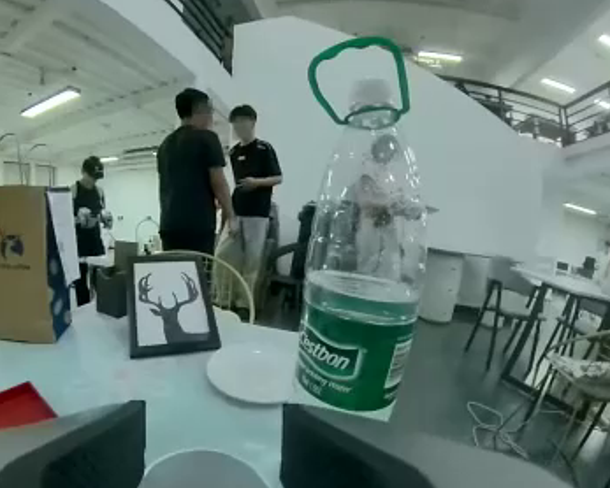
Estimate, in the real 3D scene, the distance from pixel [227, 53] to pixel [436, 401]. Tell me briefly.

As the crow flies, pixel [227, 53] to pixel [436, 401] is 4.35 m.

Estimate, in the real 3D scene, the distance from pixel [120, 48] to pixel [429, 318]. Tell me briefly.

As the crow flies, pixel [120, 48] to pixel [429, 318] is 4.16 m.

Estimate, in the real 3D scene, the distance from pixel [14, 253] to pixel [116, 483]. Tell me briefly.

As the crow flies, pixel [14, 253] to pixel [116, 483] is 0.43 m.

which is nearer, pixel [176, 278] or pixel [436, 401]
Answer in a sentence.

Of pixel [176, 278] and pixel [436, 401], the shallower in depth is pixel [176, 278].

Compare the depth of pixel [116, 483] and pixel [429, 318]; which is closer to the camera? Answer in a sentence.

In this photo, of pixel [116, 483] and pixel [429, 318], the one closer to the camera is pixel [116, 483].

i need the depth for pixel [120, 48]
Answer in a sentence.

Relative to the camera, pixel [120, 48] sits at a depth of 1.93 m.

